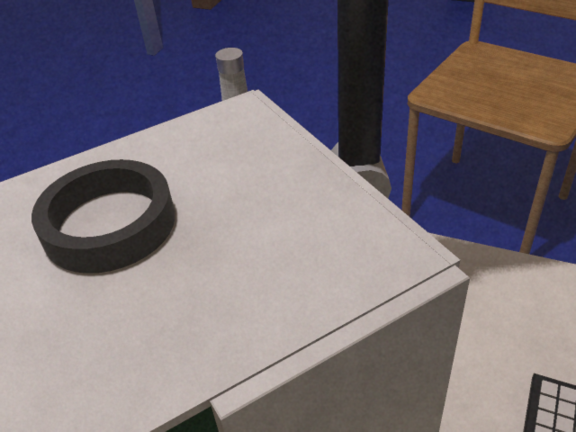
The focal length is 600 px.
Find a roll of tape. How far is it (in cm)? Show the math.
Position in the image: (111, 245)
Edge pixels: (39, 238), (170, 194)
Span in pixels = sqrt((170 - 39)^2 + (238 - 194)^2) = 138 px
Physical span ≈ 9.4 cm
Depth = focal length * physical span / span in pixels = 600 * 9.4 / 138 = 40.9 cm
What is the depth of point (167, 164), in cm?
50.4
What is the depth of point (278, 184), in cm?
47.4
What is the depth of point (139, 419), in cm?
33.0
